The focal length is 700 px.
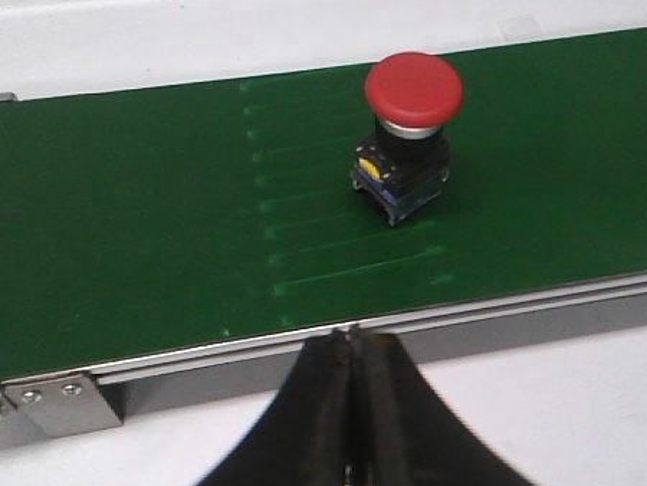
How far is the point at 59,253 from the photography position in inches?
12.51

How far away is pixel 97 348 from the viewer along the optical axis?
29.5 cm

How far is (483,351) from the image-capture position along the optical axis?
1.221ft

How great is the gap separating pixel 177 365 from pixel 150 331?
0.76 inches

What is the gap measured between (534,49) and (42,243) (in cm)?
27.4

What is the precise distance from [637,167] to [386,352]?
0.947 ft

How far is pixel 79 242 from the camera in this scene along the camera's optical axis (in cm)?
32.1

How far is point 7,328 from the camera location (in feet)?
0.981

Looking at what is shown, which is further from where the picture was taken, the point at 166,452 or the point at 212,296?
the point at 166,452

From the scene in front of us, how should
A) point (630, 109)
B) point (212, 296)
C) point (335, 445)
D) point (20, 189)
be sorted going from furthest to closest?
1. point (630, 109)
2. point (20, 189)
3. point (212, 296)
4. point (335, 445)

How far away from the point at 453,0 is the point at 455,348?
0.882ft

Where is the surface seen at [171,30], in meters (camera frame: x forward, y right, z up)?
(0.484, -0.104, 0.145)

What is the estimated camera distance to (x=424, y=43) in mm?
484

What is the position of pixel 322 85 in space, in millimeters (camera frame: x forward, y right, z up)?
(371, 0, 83)

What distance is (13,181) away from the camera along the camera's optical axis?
33.7 cm

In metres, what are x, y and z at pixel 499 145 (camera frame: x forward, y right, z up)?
(0.353, 0.089, 0.049)

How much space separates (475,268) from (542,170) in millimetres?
69

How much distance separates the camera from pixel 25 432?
347mm

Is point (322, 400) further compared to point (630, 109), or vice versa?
point (630, 109)

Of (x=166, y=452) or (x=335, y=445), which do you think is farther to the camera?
(x=166, y=452)

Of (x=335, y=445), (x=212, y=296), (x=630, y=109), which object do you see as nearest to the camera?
(x=335, y=445)

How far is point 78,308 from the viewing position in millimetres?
304

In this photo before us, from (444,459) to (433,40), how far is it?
0.447 meters
